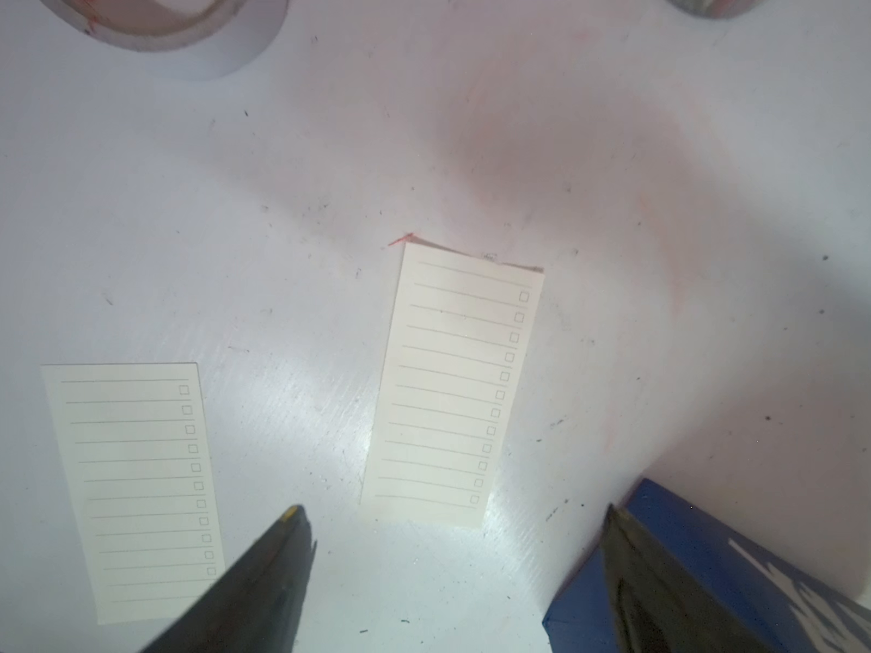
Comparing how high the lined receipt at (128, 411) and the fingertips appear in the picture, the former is higher.
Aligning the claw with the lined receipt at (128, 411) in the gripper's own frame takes 16.0 cm to the left and 3.1 cm down.
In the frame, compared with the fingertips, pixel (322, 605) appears lower.
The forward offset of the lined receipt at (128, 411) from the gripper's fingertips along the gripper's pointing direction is 8.0 cm.
